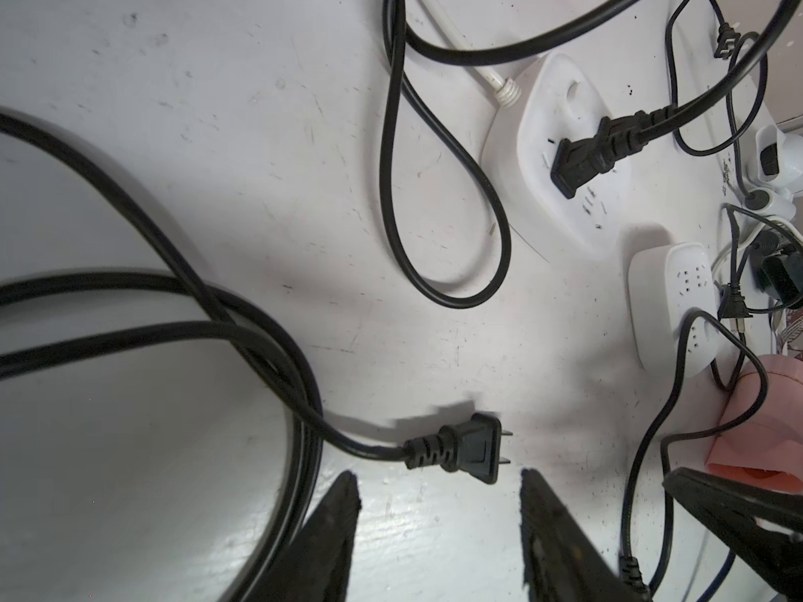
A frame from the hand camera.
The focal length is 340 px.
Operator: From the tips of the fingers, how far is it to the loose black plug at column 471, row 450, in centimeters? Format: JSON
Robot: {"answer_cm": 6.2}
